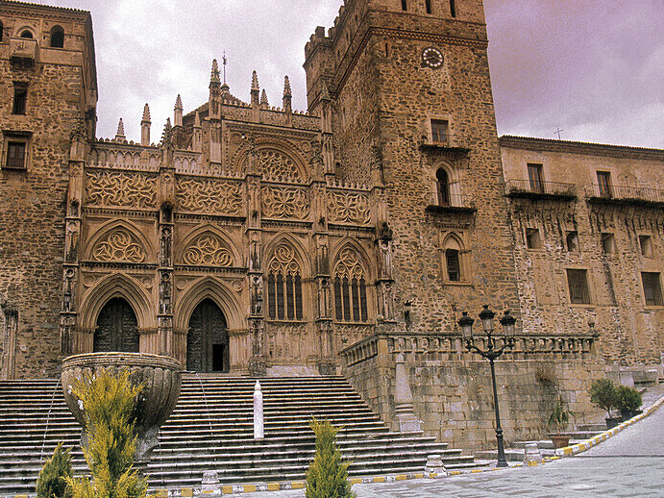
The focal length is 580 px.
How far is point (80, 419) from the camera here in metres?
6.07

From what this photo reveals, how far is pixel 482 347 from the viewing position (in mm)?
19147

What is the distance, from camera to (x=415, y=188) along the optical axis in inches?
1064

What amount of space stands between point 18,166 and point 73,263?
5.69 meters

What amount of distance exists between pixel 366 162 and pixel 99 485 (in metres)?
26.0

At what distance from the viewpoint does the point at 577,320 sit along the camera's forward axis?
2872 centimetres

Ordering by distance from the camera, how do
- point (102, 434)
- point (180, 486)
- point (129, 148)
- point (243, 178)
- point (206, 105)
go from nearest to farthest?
1. point (102, 434)
2. point (180, 486)
3. point (243, 178)
4. point (129, 148)
5. point (206, 105)

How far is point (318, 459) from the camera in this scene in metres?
5.50

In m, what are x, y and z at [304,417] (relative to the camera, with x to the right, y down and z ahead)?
(-0.80, 4.72, 15.86)

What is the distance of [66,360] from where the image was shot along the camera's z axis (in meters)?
6.64

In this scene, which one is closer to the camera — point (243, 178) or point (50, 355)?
point (50, 355)

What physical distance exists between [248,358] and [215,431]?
23.2 feet

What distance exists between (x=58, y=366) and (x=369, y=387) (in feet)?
36.9

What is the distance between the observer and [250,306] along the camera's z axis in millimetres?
22006

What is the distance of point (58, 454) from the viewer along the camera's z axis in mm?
5586

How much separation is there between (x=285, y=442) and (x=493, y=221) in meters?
17.4

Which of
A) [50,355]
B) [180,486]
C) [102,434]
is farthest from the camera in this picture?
[50,355]

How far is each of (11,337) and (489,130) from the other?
23174 mm

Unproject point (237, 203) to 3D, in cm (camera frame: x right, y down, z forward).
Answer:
(-393, -187, 2375)

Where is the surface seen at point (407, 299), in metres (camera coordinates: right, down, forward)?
(3.18, 2.19, 25.06)

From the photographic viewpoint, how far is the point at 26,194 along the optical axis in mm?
22220

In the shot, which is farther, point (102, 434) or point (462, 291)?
point (462, 291)

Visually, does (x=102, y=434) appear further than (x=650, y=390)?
No
